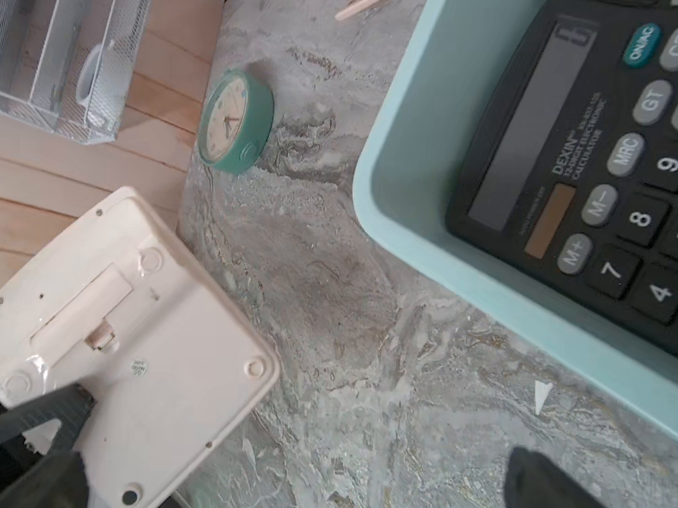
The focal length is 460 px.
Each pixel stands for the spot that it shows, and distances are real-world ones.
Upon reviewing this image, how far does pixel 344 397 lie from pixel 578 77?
29.0cm

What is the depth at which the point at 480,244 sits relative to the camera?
0.239 m

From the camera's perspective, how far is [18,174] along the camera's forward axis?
0.598 m

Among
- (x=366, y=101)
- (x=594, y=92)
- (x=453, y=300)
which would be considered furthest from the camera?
(x=366, y=101)

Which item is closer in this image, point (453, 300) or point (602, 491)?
point (602, 491)

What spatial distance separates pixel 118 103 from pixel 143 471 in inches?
19.48

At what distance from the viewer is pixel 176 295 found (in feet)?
0.830

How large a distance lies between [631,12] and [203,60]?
2.268 ft

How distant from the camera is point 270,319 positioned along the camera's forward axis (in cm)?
49.7

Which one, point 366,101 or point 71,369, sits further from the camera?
point 366,101

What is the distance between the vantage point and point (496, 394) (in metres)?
0.317

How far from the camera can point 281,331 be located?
48.0cm

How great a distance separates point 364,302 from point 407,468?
12.4 centimetres

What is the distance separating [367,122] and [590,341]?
337mm

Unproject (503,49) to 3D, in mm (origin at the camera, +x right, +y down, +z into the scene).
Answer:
(81, -97, 232)

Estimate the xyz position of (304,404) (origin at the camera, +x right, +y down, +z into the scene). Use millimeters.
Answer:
(-35, 129, 438)

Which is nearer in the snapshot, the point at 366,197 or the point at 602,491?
the point at 366,197

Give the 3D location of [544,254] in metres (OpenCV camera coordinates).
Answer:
(0.092, -0.001, 0.217)

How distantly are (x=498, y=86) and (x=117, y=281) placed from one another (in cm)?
22.3

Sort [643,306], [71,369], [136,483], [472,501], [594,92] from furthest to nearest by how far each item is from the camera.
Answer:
[472,501] → [136,483] → [71,369] → [594,92] → [643,306]

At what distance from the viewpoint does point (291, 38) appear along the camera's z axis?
567 millimetres

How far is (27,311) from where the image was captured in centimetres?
24.0

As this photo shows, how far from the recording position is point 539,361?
0.997 ft
